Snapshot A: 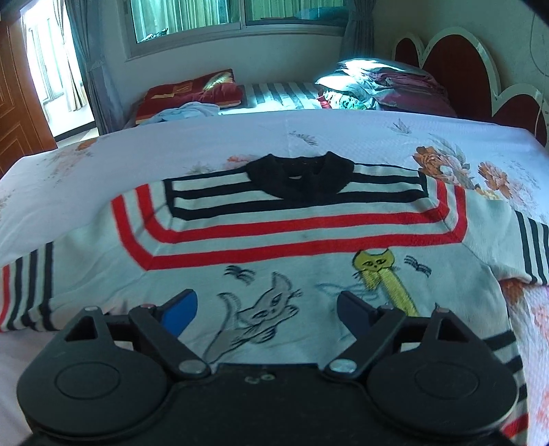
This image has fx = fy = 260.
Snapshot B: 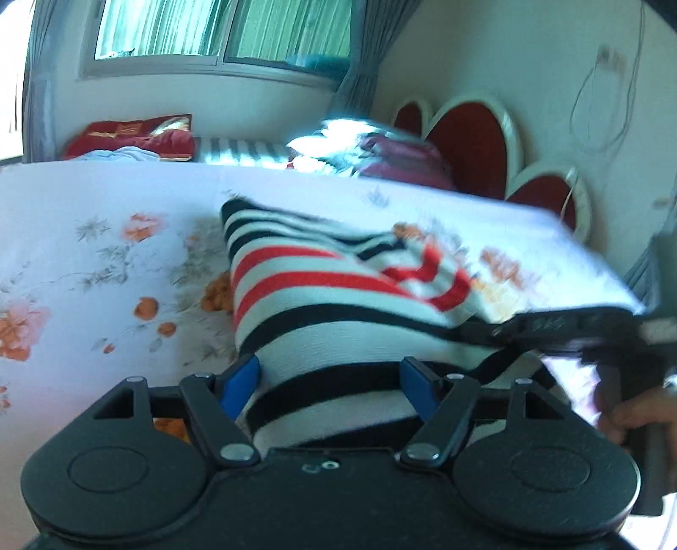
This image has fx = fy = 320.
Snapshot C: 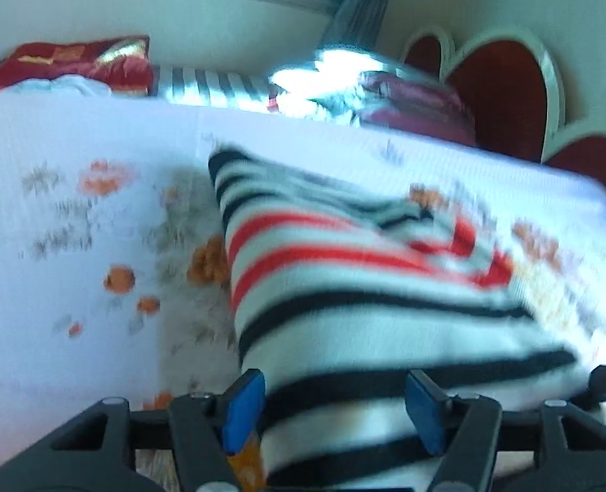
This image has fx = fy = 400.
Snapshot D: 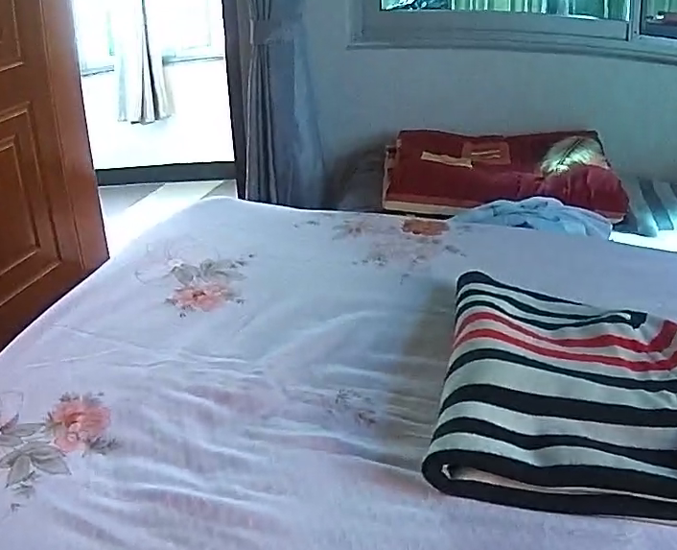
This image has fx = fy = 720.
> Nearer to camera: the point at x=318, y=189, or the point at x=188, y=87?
point at x=318, y=189
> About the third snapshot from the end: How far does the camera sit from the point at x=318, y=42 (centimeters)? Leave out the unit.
165.7
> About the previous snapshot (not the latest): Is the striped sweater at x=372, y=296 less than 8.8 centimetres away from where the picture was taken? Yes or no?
No
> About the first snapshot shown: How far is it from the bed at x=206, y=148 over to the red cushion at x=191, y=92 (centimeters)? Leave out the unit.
117.4
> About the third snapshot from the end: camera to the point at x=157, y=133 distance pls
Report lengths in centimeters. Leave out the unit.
117.4
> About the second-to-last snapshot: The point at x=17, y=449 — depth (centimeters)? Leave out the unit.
13.5
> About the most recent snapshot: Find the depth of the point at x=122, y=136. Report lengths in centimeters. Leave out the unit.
388.6
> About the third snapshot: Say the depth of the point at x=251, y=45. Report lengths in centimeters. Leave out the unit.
170.4
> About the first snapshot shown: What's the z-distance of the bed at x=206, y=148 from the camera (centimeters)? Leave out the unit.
43.1
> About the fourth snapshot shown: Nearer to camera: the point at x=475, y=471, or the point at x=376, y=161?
point at x=475, y=471
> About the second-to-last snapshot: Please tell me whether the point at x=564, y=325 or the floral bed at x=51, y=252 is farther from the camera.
point at x=564, y=325
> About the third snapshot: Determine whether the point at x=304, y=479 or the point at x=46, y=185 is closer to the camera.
point at x=304, y=479
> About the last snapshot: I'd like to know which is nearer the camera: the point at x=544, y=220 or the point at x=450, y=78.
point at x=544, y=220
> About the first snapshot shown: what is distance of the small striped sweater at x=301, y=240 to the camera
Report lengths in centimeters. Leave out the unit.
28.0
